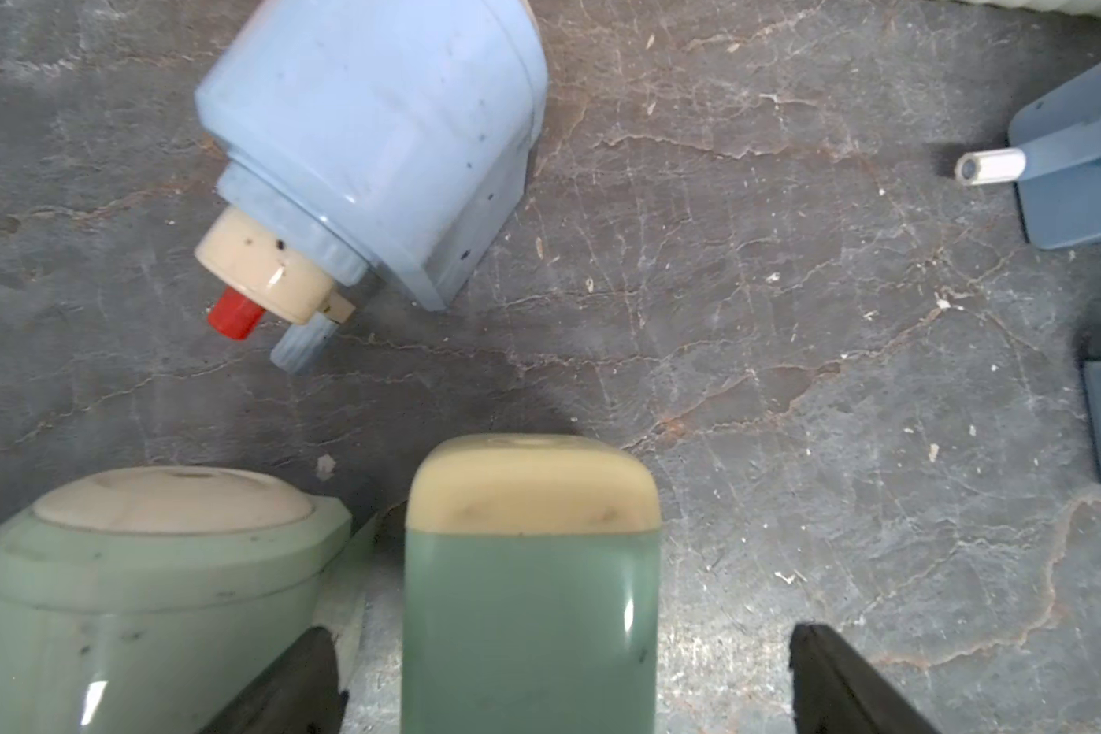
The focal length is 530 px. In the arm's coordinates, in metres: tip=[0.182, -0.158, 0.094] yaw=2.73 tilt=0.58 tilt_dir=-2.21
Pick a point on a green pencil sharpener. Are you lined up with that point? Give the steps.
Green pencil sharpener: at (528, 642)
Spot straight below the gripper: (552, 644)
Gap right in the image ≈ -0.004 m
Gap up in the image ≈ 0.000 m
Image right, in the arm's axes = (cos(yaw), sin(yaw)) = (cos(2.73), sin(2.73)) = (-0.916, 0.400)
Image up, in the arm's axes = (-sin(yaw), cos(yaw)) = (-0.400, -0.916)
Move = gap right · image right + gap up · image up = -0.004 · (-0.916, 0.400) + 0.000 · (-0.400, -0.916) = (0.004, -0.002) m
Target = tip + move = (0.182, -0.158) + (0.004, -0.002) = (0.186, -0.160) m
Length of the move = √(0.004² + (-0.002)²) = 0.004 m
Lined up (within 0.02 m)? 0.004 < 0.02, so yes
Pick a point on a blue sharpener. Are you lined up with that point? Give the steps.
Blue sharpener: at (376, 108)
Spot straight below the gripper: (552, 644)
Gap right in the image ≈ -0.033 m
Gap up in the image ≈ 0.094 m
Image right, in the arm's axes = (cos(yaw), sin(yaw)) = (cos(2.73), sin(2.73)) = (-0.916, 0.400)
Image up, in the arm's axes = (-sin(yaw), cos(yaw)) = (-0.400, -0.916)
Move = gap right · image right + gap up · image up = -0.033 · (-0.916, 0.400) + 0.094 · (-0.400, -0.916) = (-0.007, -0.099) m
Target = tip + move = (0.182, -0.158) + (-0.007, -0.099) = (0.175, -0.257) m
Length of the move = √((-0.007)² + (-0.099)²) = 0.099 m
Lined up (within 0.02 m)? 0.099 ≥ 0.02, so no
